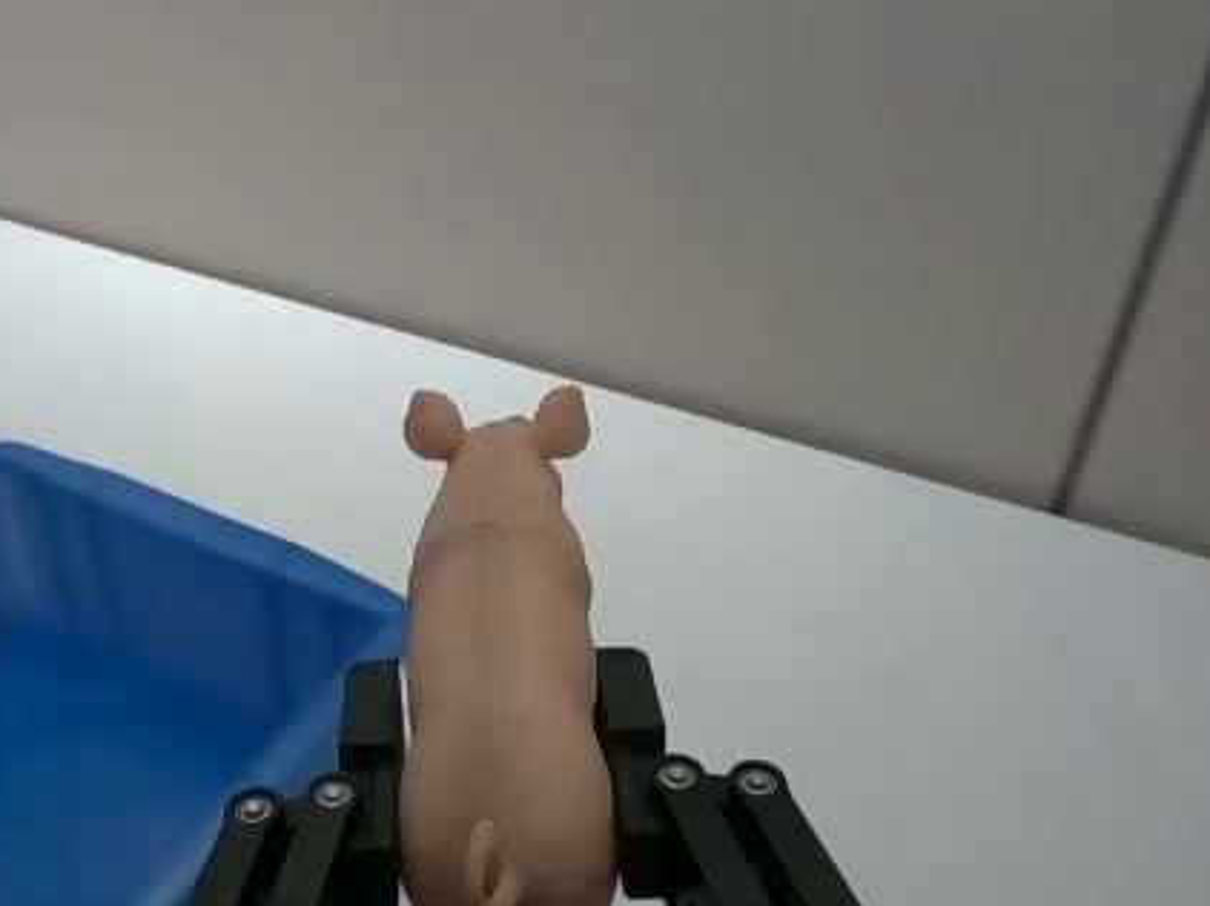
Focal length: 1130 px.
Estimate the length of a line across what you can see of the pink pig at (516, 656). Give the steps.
Real size ≈ 2.6 cm
Edge pixels: (408, 661), (591, 654)
Size in the image = √((591 − 408)² + (661 − 654)²) = 183 px
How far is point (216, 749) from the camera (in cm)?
36.5
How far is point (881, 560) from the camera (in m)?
0.45
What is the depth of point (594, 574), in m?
0.44
